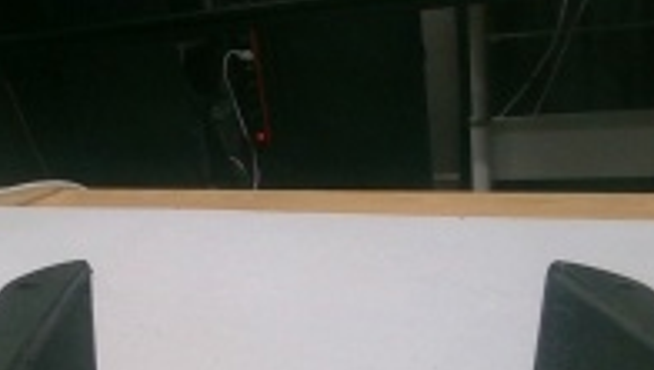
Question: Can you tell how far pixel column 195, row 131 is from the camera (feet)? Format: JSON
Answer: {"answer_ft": 5.6}

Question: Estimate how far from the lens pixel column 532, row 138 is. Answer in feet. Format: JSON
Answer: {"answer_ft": 5.9}

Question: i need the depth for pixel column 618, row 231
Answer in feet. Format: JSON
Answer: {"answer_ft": 1.3}

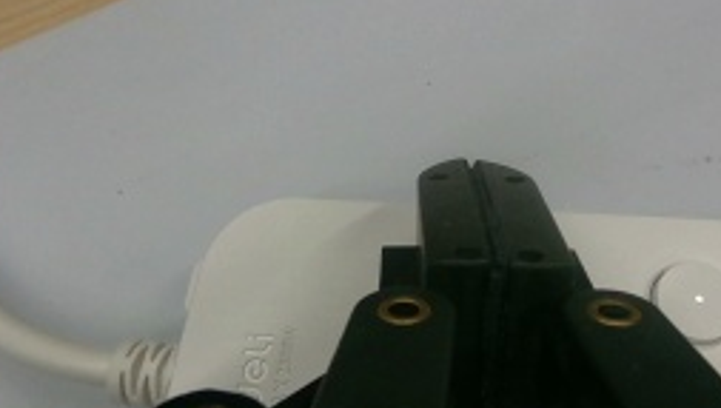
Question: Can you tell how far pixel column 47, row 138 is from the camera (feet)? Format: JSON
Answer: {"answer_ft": 0.6}

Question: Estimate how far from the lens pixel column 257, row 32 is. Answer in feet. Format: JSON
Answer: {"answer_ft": 0.6}

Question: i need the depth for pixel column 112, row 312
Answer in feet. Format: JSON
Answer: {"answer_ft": 0.5}

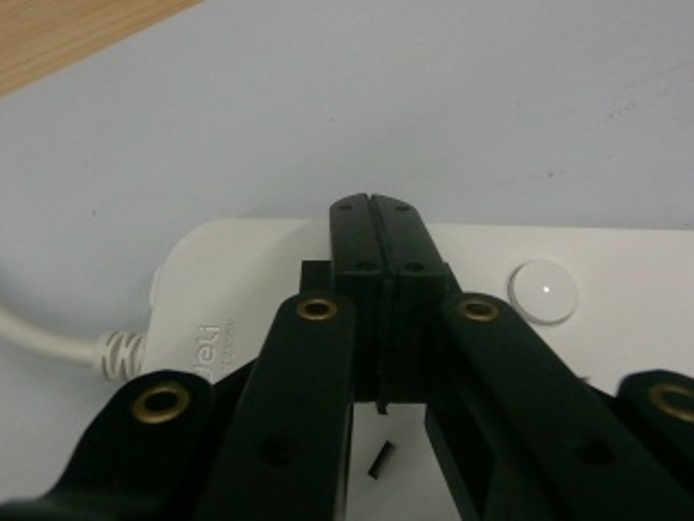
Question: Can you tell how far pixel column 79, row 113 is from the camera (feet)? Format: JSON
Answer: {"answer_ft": 0.6}

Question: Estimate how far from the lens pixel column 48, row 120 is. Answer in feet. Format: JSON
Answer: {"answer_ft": 0.6}

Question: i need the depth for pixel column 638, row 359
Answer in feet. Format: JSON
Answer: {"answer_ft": 0.3}

